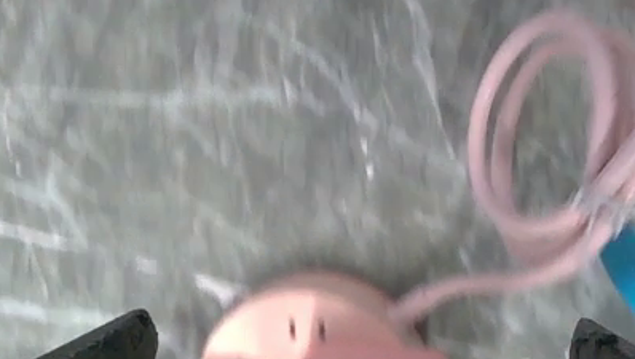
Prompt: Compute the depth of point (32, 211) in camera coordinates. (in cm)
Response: 34.4 centimetres

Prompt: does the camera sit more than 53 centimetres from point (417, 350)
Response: no

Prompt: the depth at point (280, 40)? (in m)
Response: 0.300 metres

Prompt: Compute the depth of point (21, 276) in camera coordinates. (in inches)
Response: 13.8 inches

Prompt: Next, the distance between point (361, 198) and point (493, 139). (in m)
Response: 0.062 metres

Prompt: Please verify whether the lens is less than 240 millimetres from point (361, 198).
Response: no

